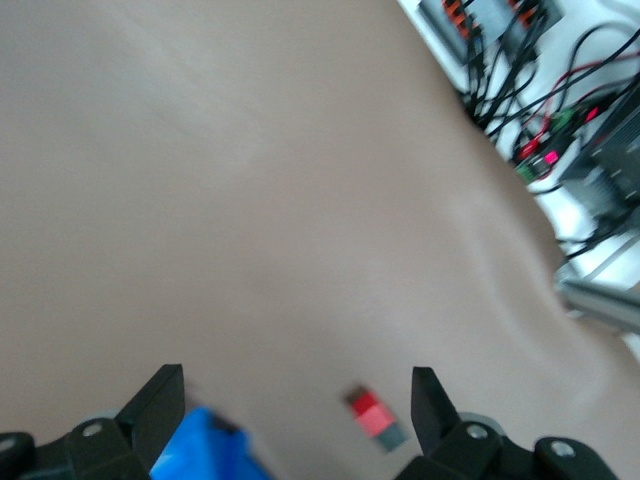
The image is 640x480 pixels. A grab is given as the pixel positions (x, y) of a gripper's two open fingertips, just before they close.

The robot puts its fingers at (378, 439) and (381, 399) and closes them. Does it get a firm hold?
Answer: No

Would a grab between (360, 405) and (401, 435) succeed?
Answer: No

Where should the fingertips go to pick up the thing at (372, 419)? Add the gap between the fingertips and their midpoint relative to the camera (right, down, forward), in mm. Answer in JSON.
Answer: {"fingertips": [[363, 433], [396, 406]], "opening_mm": 54, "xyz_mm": [71, 220, 483]}

